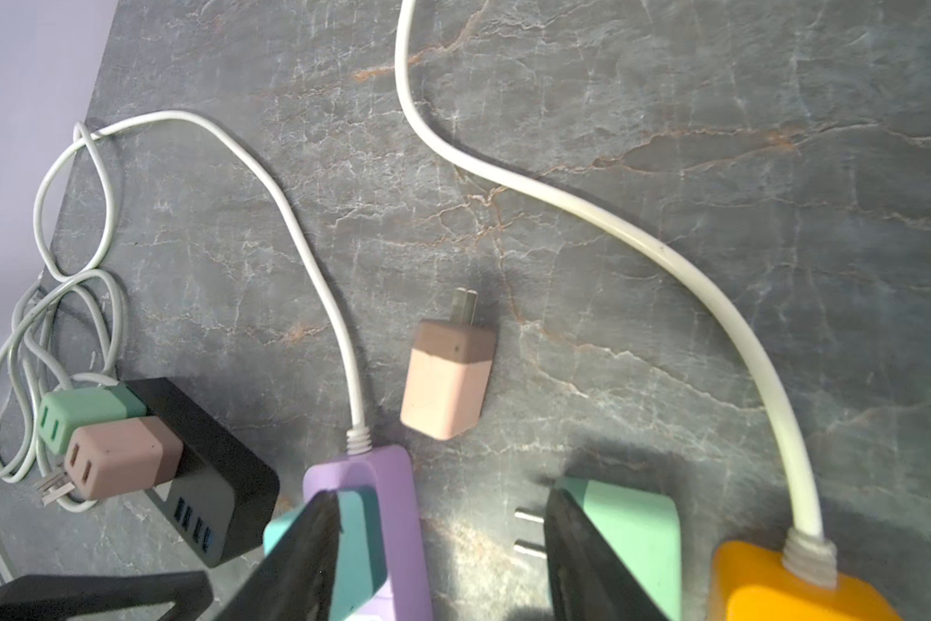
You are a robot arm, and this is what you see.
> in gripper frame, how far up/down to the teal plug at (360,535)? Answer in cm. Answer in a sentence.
The TCP, moving up or down in the gripper's own frame to center on the teal plug at (360,535), needs to go 8.1 cm down.
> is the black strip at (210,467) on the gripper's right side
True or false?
false
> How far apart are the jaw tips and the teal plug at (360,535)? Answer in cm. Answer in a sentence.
From the end effector fingertips to the teal plug at (360,535) it is 9.9 cm.
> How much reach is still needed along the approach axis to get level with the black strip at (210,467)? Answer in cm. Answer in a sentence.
Along the tool axis, the black strip at (210,467) sits beyond the tool tip by 11.2 cm.
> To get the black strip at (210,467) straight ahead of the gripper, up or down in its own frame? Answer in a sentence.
In the gripper's own frame, the vertical direction toward the black strip at (210,467) is down.
